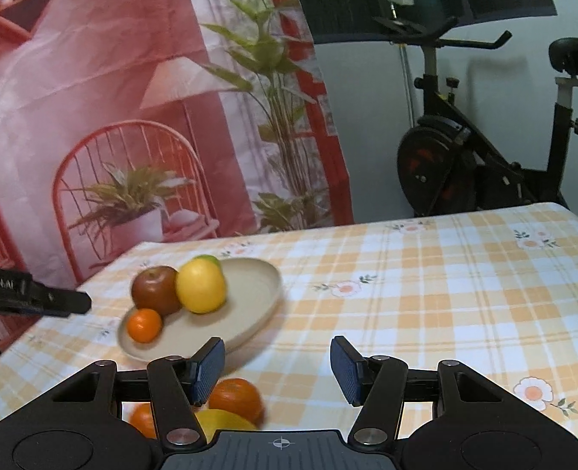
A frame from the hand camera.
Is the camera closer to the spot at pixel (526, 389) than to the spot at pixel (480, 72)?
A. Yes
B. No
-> A
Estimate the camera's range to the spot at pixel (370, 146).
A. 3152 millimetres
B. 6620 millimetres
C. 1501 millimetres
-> C
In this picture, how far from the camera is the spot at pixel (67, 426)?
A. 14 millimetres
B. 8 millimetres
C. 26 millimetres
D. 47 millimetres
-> D
